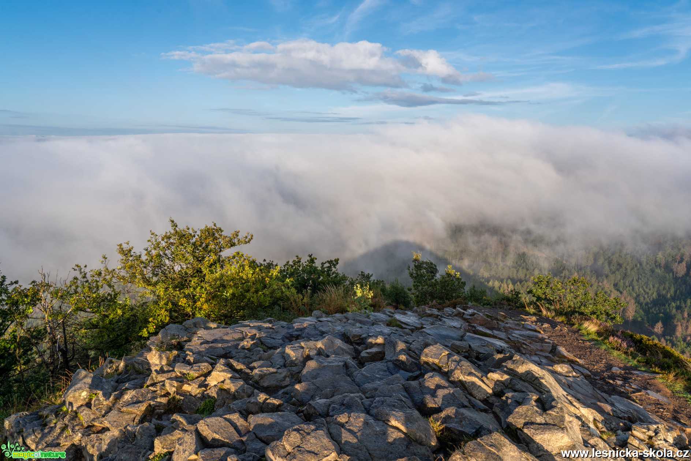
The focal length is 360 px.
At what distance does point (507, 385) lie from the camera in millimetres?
6887

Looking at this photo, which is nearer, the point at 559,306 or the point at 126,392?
the point at 126,392

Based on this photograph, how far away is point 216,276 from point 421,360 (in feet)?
28.2

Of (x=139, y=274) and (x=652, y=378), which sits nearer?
(x=652, y=378)

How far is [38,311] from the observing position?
15281 mm

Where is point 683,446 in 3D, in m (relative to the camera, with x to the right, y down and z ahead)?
(6.60, 4.22, 7.09)

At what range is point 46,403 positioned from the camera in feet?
27.9

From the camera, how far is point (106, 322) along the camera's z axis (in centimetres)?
1266

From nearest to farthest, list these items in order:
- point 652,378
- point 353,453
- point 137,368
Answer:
point 353,453 → point 137,368 → point 652,378

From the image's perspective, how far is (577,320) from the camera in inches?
714

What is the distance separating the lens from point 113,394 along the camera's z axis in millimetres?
7246

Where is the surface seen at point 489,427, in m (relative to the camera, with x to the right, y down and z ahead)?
(2.22, 3.05, 5.61)

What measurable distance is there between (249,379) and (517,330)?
1179cm

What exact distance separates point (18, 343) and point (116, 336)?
11.5ft

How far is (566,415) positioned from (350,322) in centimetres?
668

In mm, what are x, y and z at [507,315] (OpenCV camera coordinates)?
(8210, 4285, 18391)

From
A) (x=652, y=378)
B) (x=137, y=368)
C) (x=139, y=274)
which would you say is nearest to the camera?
(x=137, y=368)

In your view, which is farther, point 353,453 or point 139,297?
point 139,297

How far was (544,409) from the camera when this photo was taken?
6.15m

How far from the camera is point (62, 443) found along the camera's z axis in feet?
22.0

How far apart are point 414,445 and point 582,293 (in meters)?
20.3

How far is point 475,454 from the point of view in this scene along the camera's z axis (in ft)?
16.1

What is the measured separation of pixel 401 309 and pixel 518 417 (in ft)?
33.4
